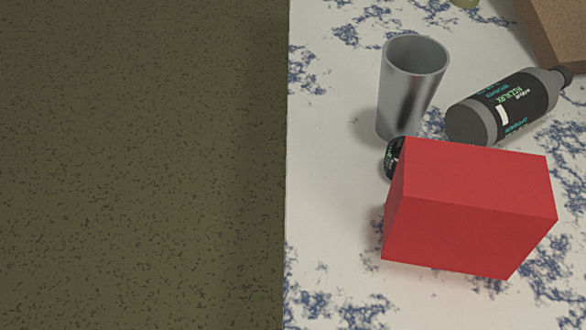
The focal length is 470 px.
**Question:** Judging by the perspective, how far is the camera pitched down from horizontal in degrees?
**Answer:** 51

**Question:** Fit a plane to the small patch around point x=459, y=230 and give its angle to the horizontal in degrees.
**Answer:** 90

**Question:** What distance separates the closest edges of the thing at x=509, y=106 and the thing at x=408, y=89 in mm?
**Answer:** 25

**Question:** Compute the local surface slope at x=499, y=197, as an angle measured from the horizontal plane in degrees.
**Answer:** 0

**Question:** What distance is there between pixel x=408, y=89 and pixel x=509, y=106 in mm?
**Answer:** 127

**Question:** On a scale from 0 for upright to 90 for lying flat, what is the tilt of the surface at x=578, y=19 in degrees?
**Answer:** 75

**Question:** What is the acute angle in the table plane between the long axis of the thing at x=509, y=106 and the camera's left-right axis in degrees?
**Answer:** 33

